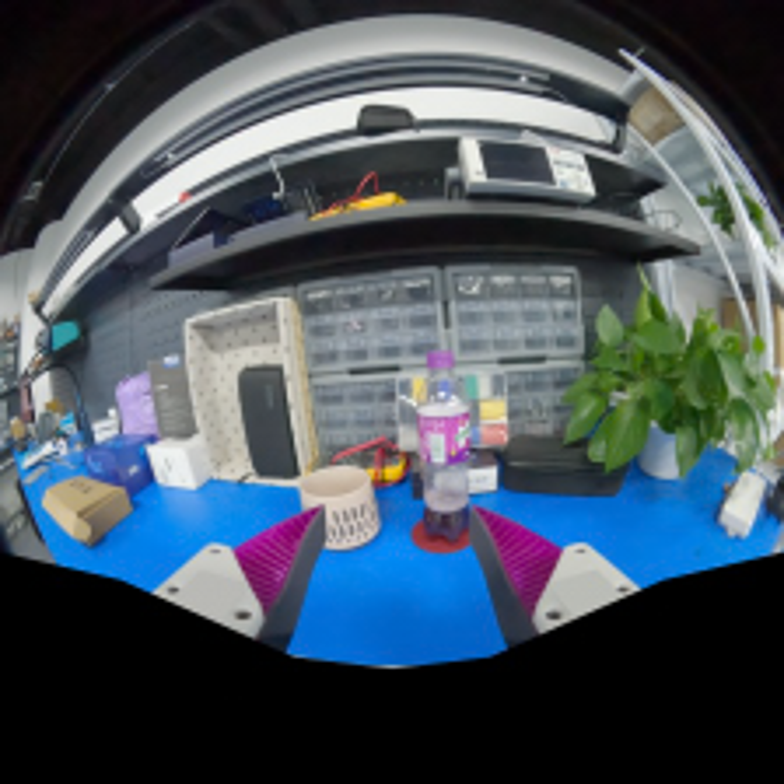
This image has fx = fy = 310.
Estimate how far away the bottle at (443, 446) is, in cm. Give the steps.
Actual size ~ 5.0 cm
Opposite edges: (421, 446), (467, 446)
Apparent size = 467 - 421 = 46 px
Distance from the camera = focal length * actual size / apparent size = 310 * 5.0 / 46 = 33.7 cm
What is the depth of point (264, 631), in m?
0.059
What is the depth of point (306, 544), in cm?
11.9
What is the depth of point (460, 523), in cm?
34.6
